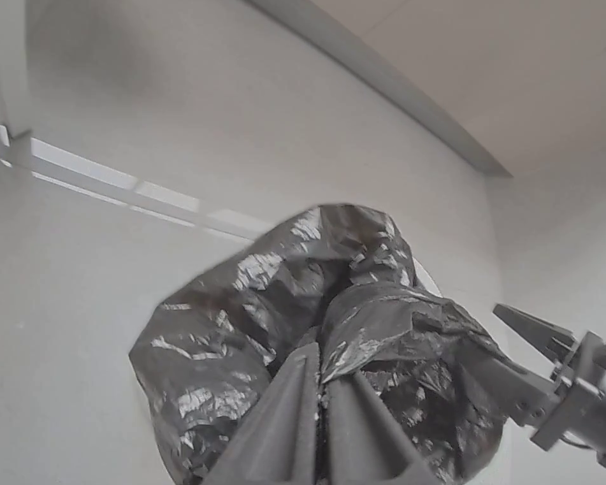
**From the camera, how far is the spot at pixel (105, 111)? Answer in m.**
The depth is 0.351 metres.

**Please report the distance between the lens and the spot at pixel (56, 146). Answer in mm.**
Somewhere near 310 millimetres.

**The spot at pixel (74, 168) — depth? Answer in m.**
Maybe 0.323 metres.

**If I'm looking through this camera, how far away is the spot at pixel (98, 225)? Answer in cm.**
Roughly 33.2 centimetres.

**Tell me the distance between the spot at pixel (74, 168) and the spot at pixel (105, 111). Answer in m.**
Around 0.085 metres, point to point.

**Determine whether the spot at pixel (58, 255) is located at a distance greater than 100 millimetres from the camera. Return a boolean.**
true

